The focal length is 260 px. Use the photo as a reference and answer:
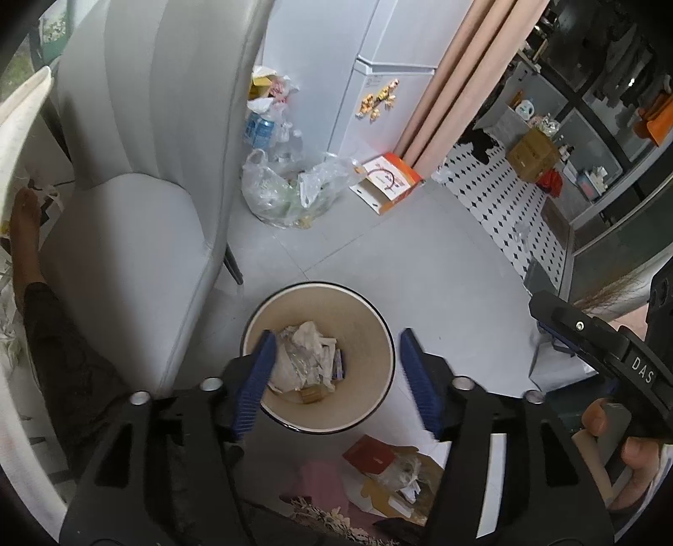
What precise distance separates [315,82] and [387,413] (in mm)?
1136

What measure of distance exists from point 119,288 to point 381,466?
70.3 cm

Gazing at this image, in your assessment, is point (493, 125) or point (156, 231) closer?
point (156, 231)

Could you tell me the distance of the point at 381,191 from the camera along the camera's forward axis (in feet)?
3.29

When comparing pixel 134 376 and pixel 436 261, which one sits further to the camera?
pixel 436 261

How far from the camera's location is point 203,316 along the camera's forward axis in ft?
2.42

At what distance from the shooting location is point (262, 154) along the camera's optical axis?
2.421 feet

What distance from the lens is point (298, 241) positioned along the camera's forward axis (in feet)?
3.06

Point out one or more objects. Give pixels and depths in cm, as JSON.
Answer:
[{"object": "red carton", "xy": [379, 458], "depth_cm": 55.1}, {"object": "grey chair", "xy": [139, 168], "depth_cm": 39.1}, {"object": "round cream waste bin", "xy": [370, 324], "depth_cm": 44.4}, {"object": "orange-white paper bag", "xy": [387, 181], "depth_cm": 102.7}]

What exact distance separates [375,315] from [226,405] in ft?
1.21

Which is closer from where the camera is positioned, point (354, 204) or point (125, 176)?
point (125, 176)

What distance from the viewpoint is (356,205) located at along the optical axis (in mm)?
1072

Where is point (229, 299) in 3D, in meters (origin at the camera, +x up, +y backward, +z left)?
(-0.099, -0.784, 0.347)

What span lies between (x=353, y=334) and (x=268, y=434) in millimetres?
461

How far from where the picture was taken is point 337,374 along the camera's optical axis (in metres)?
0.56

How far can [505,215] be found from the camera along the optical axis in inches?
54.11

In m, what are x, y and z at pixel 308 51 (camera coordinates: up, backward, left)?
(0.720, -0.625, 0.093)

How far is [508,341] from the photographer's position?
978mm
